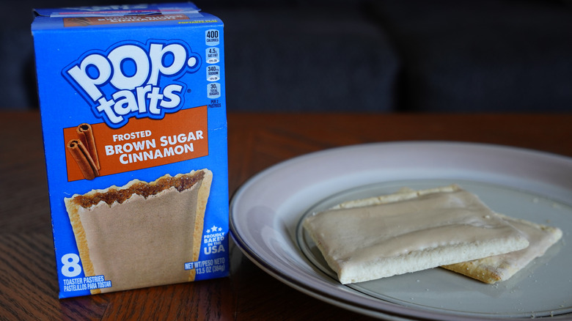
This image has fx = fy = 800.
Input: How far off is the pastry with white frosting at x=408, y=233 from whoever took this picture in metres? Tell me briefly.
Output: Depth: 0.401 m.
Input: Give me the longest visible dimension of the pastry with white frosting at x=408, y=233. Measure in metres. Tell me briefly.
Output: Roughly 0.103 m.
